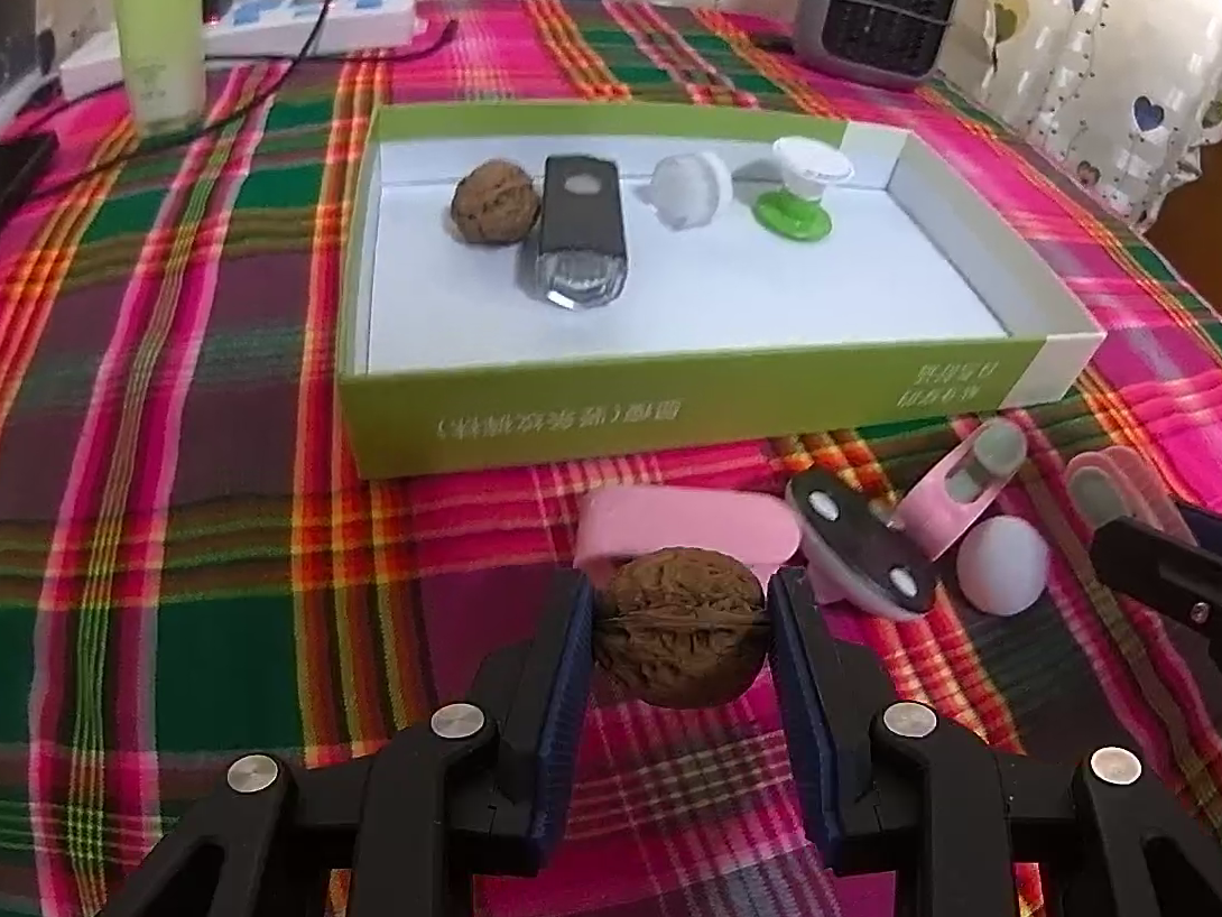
The power strip sits 12.8 inches from the camera.
The camera sees the black bike light at a depth of 8.1 inches.
From the camera's viewpoint, the farther of the brown walnut and the lilac ball is the lilac ball.
Of the green-and-white suction holder and the shallow green-and-white box, the one farther from the camera is the green-and-white suction holder.
The depth of the pink-grey clip is 6.8 inches.
The estimated depth of the black oval disc from the camera is 5.8 inches.
A gripper closing on the black bike light needs an opening of about 1.1 inches.
